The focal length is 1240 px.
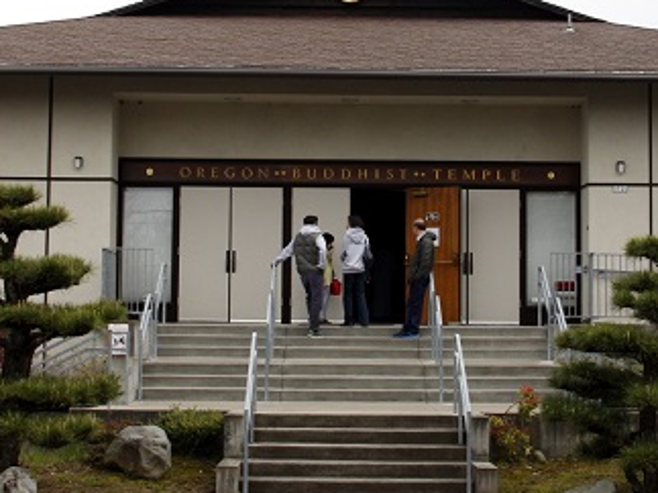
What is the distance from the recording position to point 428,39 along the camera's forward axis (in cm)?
2245

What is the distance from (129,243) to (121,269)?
69cm

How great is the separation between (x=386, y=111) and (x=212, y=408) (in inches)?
301

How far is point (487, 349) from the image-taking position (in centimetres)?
1794

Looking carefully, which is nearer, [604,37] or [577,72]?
[577,72]

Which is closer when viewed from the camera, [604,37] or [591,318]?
[591,318]

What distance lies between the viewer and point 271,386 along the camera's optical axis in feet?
53.1

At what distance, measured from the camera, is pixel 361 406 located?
15033 mm

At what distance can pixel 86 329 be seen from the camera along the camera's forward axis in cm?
1129

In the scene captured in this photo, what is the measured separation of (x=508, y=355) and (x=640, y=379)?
6.21m

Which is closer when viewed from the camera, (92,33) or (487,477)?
(487,477)

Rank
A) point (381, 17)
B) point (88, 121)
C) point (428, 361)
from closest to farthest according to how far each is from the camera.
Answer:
point (428, 361)
point (88, 121)
point (381, 17)

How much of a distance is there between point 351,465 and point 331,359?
426cm

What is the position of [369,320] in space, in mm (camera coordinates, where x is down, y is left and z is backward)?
(1231, -676, -20560)

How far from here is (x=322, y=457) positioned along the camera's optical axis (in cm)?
1315

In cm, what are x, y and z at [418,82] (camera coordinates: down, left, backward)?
(-263, -144, -2002)

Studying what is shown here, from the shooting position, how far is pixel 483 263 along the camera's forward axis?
20695 millimetres

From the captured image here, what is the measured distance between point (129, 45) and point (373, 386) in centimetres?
822

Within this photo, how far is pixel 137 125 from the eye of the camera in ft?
68.5

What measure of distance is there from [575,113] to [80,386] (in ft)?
39.7

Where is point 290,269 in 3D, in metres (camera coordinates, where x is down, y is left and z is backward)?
(0.39, 0.64, -20.60)

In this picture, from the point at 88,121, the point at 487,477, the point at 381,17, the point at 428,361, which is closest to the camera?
the point at 487,477

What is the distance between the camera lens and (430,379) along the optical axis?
16306 millimetres
